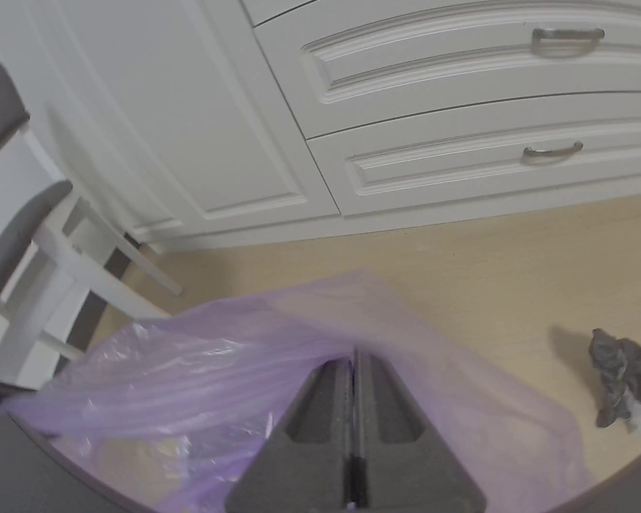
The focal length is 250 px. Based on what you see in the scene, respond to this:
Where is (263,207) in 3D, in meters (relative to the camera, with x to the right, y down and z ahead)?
(-0.126, -0.105, 0.536)

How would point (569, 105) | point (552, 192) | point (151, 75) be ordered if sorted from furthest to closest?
point (552, 192)
point (151, 75)
point (569, 105)

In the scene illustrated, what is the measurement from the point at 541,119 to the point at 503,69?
10.7 cm

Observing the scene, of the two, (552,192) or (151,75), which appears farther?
(552,192)

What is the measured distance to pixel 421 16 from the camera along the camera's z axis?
0.191m

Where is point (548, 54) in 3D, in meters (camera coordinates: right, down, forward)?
(0.284, -0.243, 0.171)

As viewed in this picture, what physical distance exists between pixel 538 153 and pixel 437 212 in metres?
0.218

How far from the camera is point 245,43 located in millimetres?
258

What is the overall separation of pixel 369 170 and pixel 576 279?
1.371 ft

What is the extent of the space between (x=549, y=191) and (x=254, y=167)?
572mm

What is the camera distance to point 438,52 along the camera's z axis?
0.221m

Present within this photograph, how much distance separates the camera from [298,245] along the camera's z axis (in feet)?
2.053

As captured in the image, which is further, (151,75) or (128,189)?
(128,189)

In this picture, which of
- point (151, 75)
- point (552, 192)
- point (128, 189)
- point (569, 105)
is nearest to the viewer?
point (569, 105)

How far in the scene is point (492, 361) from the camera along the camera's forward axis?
321mm

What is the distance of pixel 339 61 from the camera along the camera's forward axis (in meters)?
0.259

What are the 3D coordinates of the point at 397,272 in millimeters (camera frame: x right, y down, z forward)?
(150, 32, 478)

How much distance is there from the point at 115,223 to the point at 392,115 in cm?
97.2

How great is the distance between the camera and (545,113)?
23.7 centimetres

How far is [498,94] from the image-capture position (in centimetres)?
24.1

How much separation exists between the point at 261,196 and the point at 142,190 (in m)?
0.359

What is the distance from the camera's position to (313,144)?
377 millimetres

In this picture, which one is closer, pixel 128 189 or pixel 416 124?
pixel 416 124
